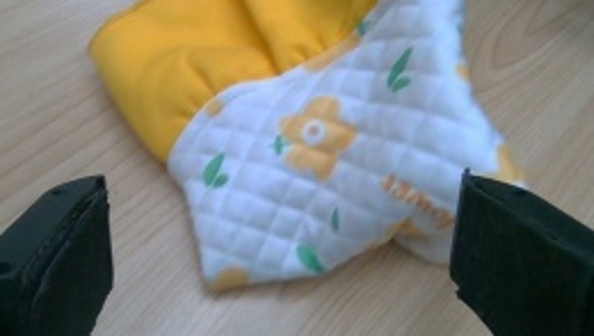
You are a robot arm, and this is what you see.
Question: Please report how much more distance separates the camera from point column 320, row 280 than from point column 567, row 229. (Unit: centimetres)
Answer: 11.3 centimetres

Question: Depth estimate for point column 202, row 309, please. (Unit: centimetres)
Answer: 18.0 centimetres

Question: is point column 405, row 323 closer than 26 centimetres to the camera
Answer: yes

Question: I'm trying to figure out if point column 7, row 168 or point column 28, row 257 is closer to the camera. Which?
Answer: point column 28, row 257

